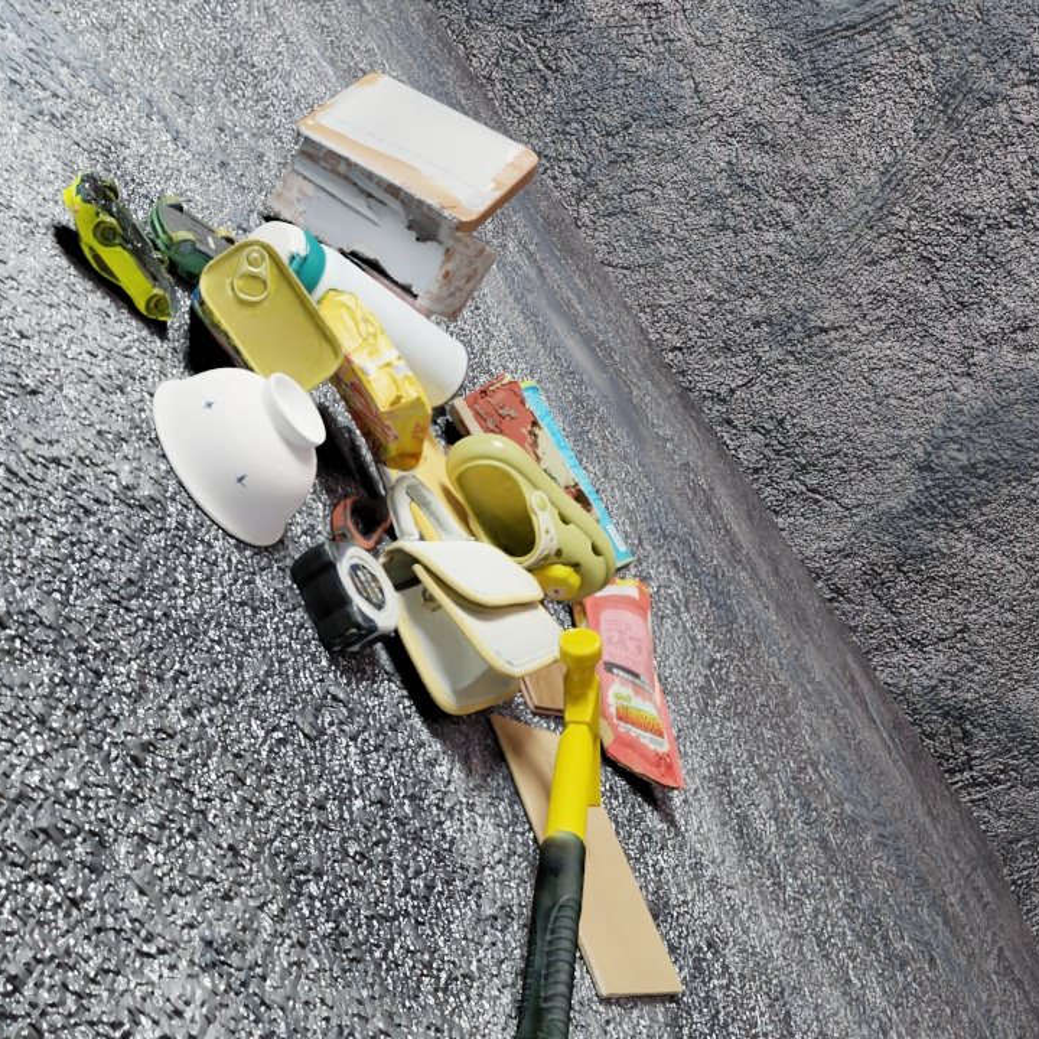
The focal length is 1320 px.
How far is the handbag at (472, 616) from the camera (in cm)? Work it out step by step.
Edges: (395, 630), (563, 630)
Physical size across the view ≈ 11.7 cm
Size in the image = 563 - 395 = 168 px
Depth = focal length * physical size / size in the image = 1320 * 11.7 / 168 = 91.9 cm
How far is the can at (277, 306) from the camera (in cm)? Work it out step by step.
Edges: (218, 255), (314, 389)
Physical size across the view ≈ 10.8 cm
Size in the image = sqrt((314 - 218)^2 + (389 - 255)^2) = 165 px
Depth = focal length * physical size / size in the image = 1320 * 10.8 / 165 = 86.4 cm
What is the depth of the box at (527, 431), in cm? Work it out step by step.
Edges: (503, 372), (587, 512)
Physical size across the view ≈ 15.2 cm
Size in the image = sqrt((587 - 503)^2 + (512 - 372)^2) = 163 px
Depth = focal length * physical size / size in the image = 1320 * 15.2 / 163 = 123.1 cm
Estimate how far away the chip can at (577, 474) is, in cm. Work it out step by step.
Edges: (525, 380), (627, 565)
Physical size across the view ≈ 21.3 cm
Size in the image = sqrt((627 - 525)^2 + (565 - 380)^2) = 211 px
Depth = focal length * physical size / size in the image = 1320 * 21.3 / 211 = 133.3 cm
